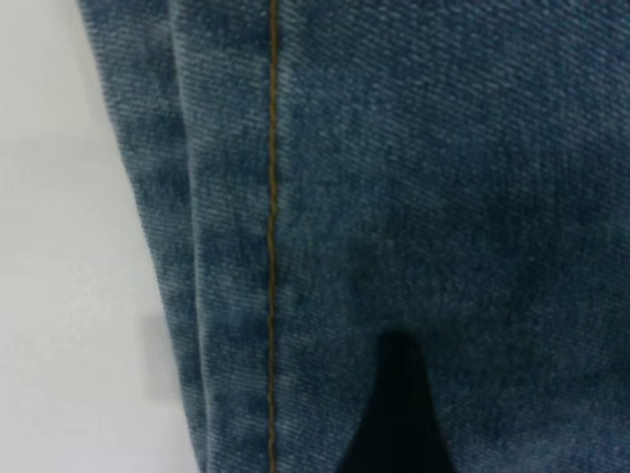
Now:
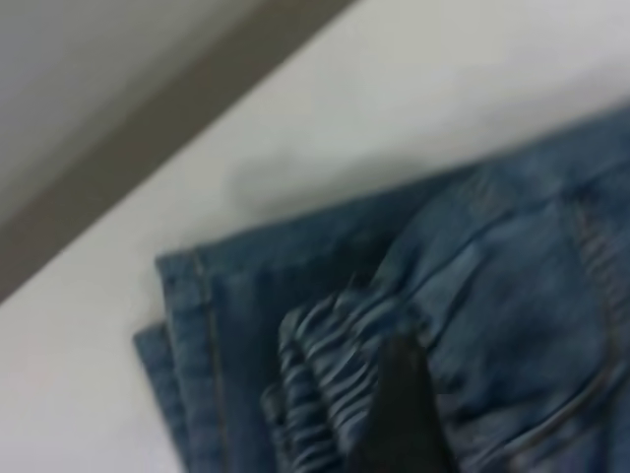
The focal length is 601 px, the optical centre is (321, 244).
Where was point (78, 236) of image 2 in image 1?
out of view
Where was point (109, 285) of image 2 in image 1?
out of view
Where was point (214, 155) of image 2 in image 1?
out of view
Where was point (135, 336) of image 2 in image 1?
out of view
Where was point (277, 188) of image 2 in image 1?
out of view
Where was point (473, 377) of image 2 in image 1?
out of view
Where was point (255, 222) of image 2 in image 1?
out of view
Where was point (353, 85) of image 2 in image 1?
out of view
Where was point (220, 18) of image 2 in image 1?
out of view
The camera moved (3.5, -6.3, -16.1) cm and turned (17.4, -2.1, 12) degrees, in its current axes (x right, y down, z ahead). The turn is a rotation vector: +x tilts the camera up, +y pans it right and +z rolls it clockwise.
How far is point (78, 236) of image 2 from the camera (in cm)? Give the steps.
In image 1: out of view, so can't triangulate
Depth by eye ≈ 27.9 cm
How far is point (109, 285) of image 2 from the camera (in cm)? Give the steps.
In image 1: out of view, so can't triangulate
Depth by eye ≈ 27.8 cm
